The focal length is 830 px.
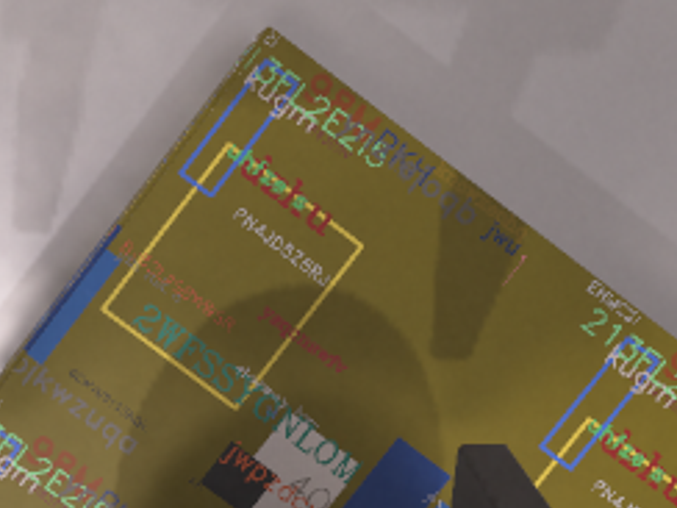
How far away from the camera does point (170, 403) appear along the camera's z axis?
0.150m

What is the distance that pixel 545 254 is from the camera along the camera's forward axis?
160 mm

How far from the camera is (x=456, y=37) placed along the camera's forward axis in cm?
17.1

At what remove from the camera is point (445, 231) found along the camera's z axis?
15.6 centimetres

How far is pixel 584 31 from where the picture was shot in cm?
17.7

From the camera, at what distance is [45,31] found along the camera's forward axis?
0.500 feet

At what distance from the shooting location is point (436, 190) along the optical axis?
154 millimetres

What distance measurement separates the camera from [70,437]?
14.7 centimetres

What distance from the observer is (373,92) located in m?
0.169
